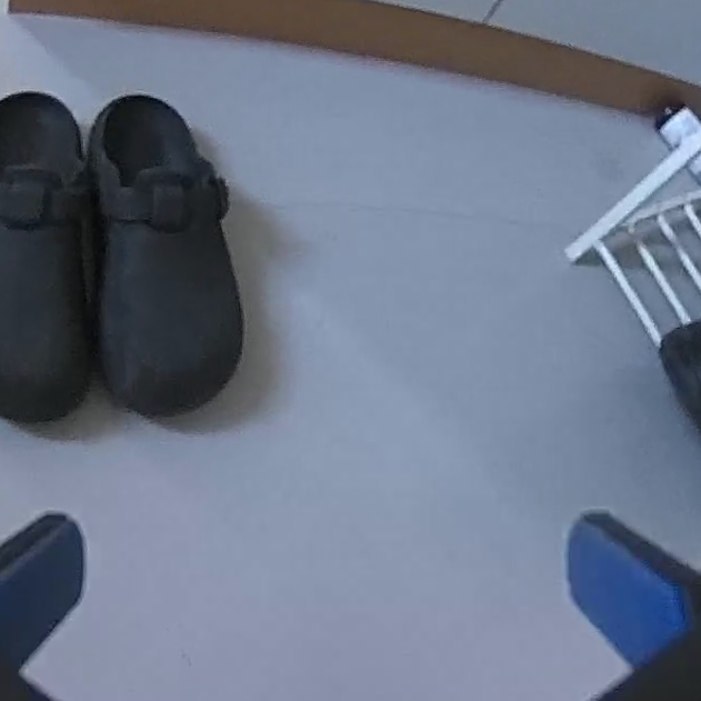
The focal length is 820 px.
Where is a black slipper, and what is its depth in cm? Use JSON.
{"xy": [167, 291], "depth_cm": 58.6}
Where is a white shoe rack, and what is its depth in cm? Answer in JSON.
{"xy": [686, 246], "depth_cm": 91.9}
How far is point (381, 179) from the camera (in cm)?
80.5
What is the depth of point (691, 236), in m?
0.929
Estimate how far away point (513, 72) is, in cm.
93.0
